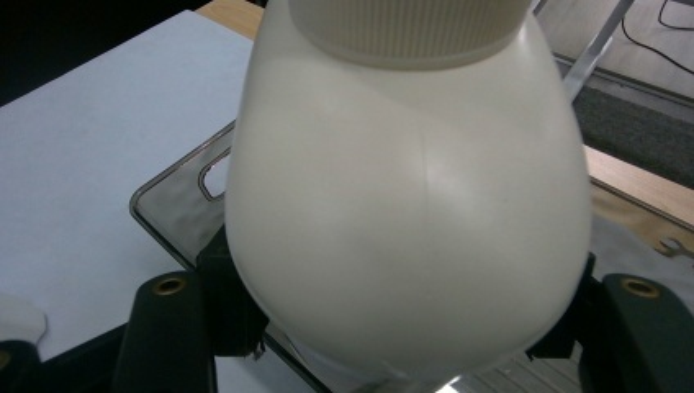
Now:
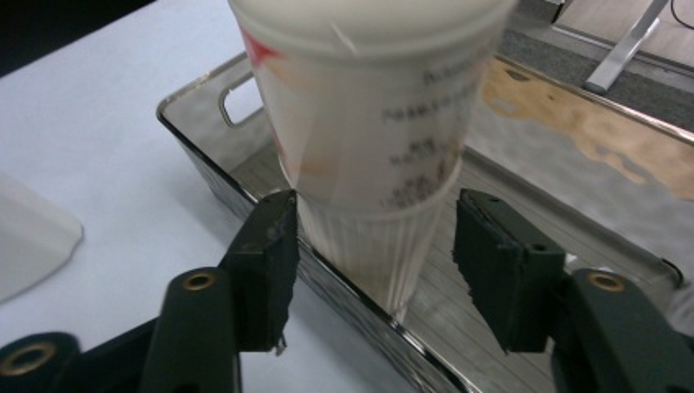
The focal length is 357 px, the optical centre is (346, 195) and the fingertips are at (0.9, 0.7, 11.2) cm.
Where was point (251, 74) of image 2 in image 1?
[230, 151]
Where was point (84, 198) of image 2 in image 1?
[47, 281]
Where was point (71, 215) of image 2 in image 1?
[33, 306]
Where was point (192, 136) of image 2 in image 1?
[167, 221]
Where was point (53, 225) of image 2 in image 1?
[11, 325]
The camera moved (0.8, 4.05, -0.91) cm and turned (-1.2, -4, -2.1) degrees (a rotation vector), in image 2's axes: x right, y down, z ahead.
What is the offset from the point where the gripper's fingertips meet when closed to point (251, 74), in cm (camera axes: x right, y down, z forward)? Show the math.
Match in image 1: (230, 151)
Lens distortion: small
Without the rotation = (230, 151) rotated by (1.2, 4, 2.1) degrees = (258, 141)
Parallax in y = 141 - 74 = 67 px
Pixels from centre = 141 - 195 = -54 px
Depth = (focal length · move down - pixels from centre · move ahead) / parallax = (357 · 4.05 - (-54) · (-0.91)) / 67 = (1445.85 - 49.14) / 67 = 1396.71 / 67 = 20.8 cm
Right of the camera = (x - centre x) · depth / focal length = (251 - 346) · 20.8 / 357 = -5.5 cm
Down from the camera = (y - centre y) · depth / focal length = (74 - 195) · 20.8 / 357 = -7.0 cm
From the fingertips = (right, down, depth) - fingertips = (-5.5, -7.0, 20.8) - (0.9, 0.7, 11.2) = (-6.4, -7.7, 9.6) cm
Between the fingers? no
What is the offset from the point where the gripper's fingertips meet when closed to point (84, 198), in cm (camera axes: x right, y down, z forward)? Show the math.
Match in image 1: (47, 281)
Lens distortion: small
Without the rotation = (47, 281) rotated by (1.2, 4, 2.1) degrees = (86, 259)
Parallax in y = 259 - 198 = 61 px
Pixels from centre = 259 - 195 = 64 px
Depth = (focal length · move down - pixels from centre · move ahead) / parallax = (357 · 4.05 - 64 · (-0.91)) / 61 = (1445.85 - (-58.24)) / 61 = 1504.09 / 61 = 24.7 cm
Right of the camera ≈ -18.3 cm
Down from the camera ≈ 0.2 cm
From the fingertips = (right, down, depth) - fingertips = (-18.3, 0.2, 24.7) - (0.9, 0.7, 11.2) = (-19.2, -0.5, 13.5) cm
Between the fingers? no
